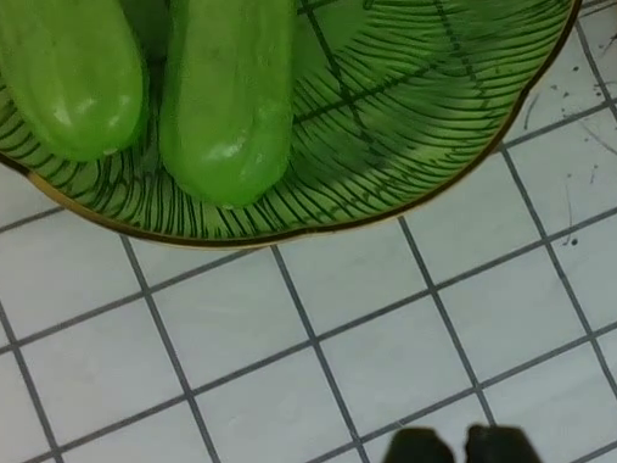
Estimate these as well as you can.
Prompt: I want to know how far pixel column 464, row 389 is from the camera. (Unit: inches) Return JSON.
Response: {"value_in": 15.9}

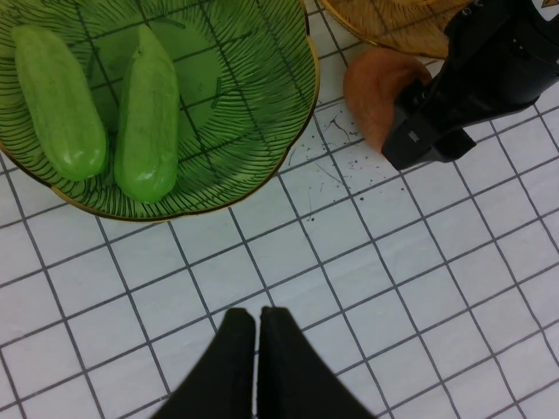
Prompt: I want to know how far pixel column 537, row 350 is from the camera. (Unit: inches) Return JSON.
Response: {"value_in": 17.4}

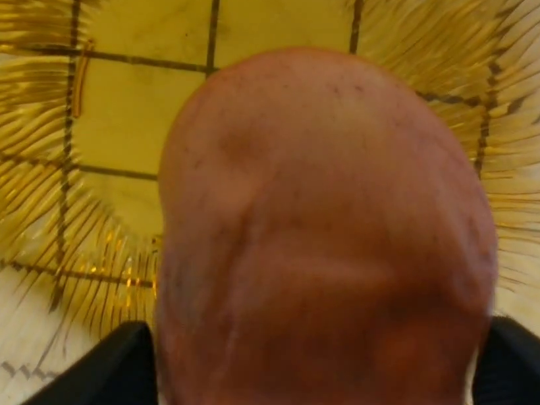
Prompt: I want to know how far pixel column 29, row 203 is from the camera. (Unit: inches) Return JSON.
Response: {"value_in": 8.4}

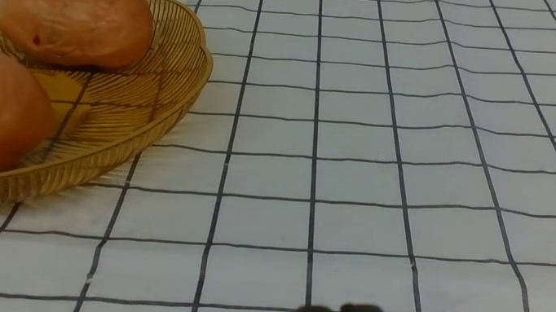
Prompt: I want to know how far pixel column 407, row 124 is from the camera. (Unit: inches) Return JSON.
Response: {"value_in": 17.6}

